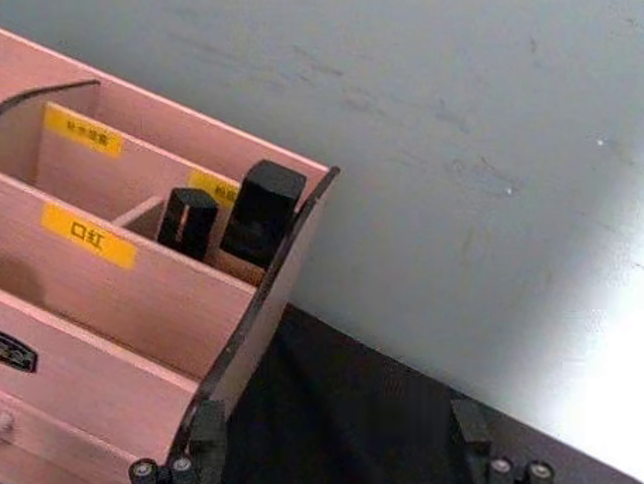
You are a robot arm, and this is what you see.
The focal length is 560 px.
Judge whether point (78,339) lies more than 9.2 cm away from the camera. (Y/N) Y.
which of point (398,234) and point (18,111) does the camera see from farther away Point (398,234).
I'd like the distance from the camera to point (360,446). In cm, please. 33.3 cm.
When you look at this photo, can you tell me which of the two, point (156,214) or point (460,59), is positioned farther away from the camera that took it? Point (460,59).
what's the real distance point (18,111) to point (78,339)
In cm, please. 14.9 cm.
